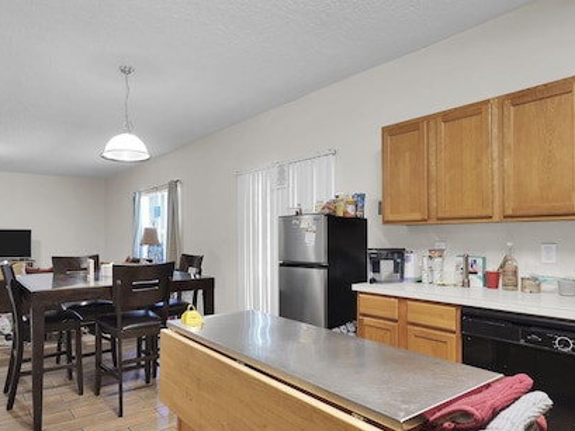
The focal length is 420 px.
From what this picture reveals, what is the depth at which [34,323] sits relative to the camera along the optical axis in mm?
2565

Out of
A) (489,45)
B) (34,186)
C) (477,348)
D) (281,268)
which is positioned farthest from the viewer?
(34,186)

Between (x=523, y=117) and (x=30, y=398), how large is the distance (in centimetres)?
389

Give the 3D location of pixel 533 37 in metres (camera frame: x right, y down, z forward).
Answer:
(1.50, -1.10, 2.78)

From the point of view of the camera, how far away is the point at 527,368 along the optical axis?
84.7 inches

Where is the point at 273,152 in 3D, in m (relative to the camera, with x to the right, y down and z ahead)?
(-0.18, -0.70, 4.71)

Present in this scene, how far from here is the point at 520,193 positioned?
2516 mm

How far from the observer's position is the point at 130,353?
4116 mm

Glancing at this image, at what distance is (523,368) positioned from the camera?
217cm

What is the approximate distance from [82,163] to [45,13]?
5526 mm

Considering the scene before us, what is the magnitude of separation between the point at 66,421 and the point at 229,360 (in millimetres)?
2009

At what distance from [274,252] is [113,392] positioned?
7.09 feet

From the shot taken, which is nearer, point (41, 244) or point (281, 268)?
point (281, 268)

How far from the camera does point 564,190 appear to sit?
2350 millimetres

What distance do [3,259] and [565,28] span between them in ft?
31.2

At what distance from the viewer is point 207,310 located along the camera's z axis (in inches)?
138

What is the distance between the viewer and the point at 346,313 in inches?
129

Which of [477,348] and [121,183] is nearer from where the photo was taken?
[477,348]

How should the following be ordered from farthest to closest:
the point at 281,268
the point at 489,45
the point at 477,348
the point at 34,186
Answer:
the point at 34,186
the point at 281,268
the point at 489,45
the point at 477,348

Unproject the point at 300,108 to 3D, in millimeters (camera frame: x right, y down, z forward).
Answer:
(112, -1096, 4399)

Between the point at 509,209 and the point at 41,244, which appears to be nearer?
the point at 509,209

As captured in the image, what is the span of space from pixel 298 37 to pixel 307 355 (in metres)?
2.47

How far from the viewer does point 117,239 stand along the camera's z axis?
8.87 metres
